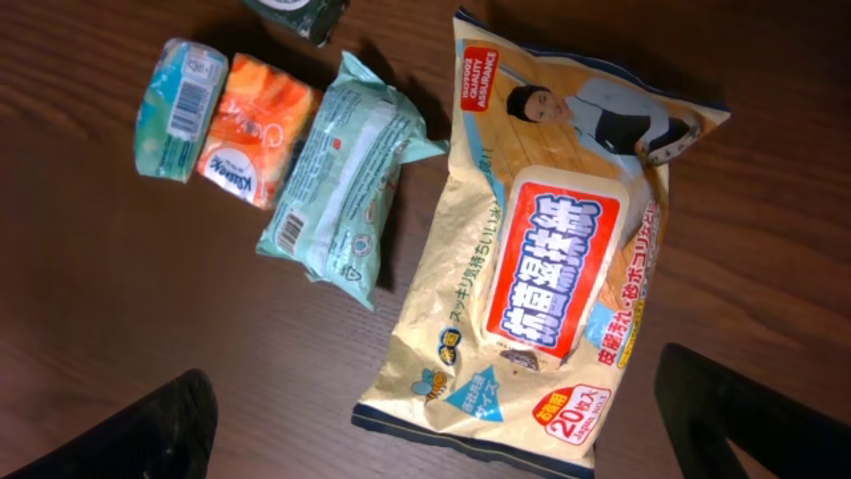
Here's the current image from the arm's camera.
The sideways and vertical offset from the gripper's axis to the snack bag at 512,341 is 4 cm to the right and 6 cm down.
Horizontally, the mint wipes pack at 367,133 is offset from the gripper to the left.
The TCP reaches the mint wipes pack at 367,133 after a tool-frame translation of 3 cm to the left, 3 cm up and 15 cm forward.
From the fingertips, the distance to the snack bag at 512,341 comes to 13 cm.
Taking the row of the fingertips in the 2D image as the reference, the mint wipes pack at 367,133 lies above it.
